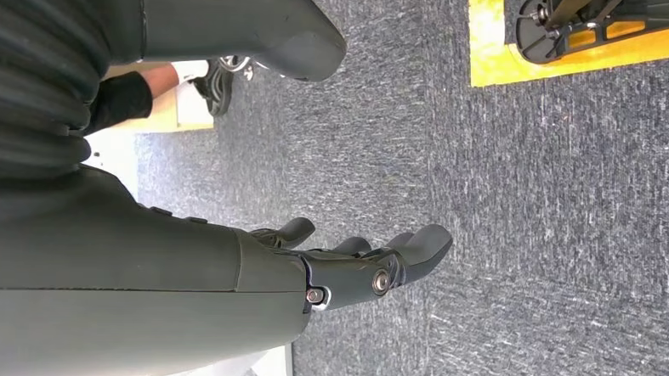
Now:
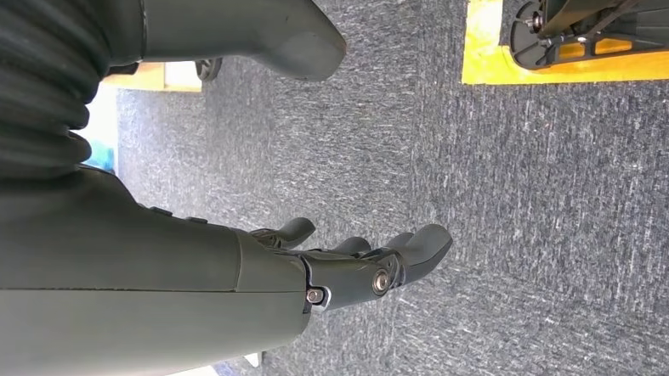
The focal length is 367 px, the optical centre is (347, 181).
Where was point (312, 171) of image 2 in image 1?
[328, 192]
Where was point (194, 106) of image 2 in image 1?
[207, 142]
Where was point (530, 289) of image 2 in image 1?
[570, 292]
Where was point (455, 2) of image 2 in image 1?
[455, 9]
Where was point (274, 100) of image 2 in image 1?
[284, 127]
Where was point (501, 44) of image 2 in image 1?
[507, 43]
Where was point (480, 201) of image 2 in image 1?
[505, 204]
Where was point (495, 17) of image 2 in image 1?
[497, 17]
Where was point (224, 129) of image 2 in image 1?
[238, 161]
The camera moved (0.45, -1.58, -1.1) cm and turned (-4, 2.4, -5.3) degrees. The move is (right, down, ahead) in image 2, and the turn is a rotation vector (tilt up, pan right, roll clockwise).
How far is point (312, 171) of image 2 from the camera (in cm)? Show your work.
In image 1: (328, 192)
Lens distortion: small
With the camera's turn undone = (328, 192) rotated by (4, -2.4, 5.3) degrees = (313, 164)
Parallax in y = 164 - 171 = -7 px, too small to triangulate
Depth: about 98.6 cm
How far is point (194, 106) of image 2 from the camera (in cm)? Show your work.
In image 1: (207, 142)
Lens distortion: small
With the camera's turn undone = (207, 142) rotated by (4, -2.4, 5.3) degrees = (193, 101)
Parallax in y = 101 - 106 = -5 px, too small to triangulate
Depth: about 162.2 cm
